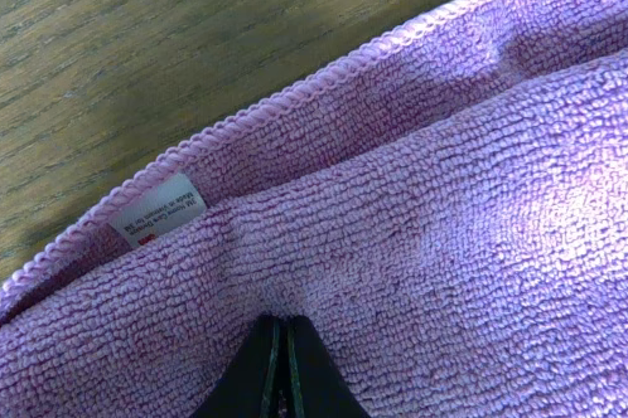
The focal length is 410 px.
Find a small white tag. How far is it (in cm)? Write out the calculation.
Position in the image: (170, 204)
Endpoints: (122, 235), (196, 189)
Apparent size = √((196 - 122)² + (235 - 189)²) = 87 px
Actual size ≈ 1.9 cm
Depth = focal length × actual size / apparent size = 410 × 1.9 / 87 = 9.0 cm
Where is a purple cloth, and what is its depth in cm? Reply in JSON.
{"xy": [443, 189], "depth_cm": 8.2}
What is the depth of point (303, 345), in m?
0.08
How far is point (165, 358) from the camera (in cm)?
8.6
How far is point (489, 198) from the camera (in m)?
0.08
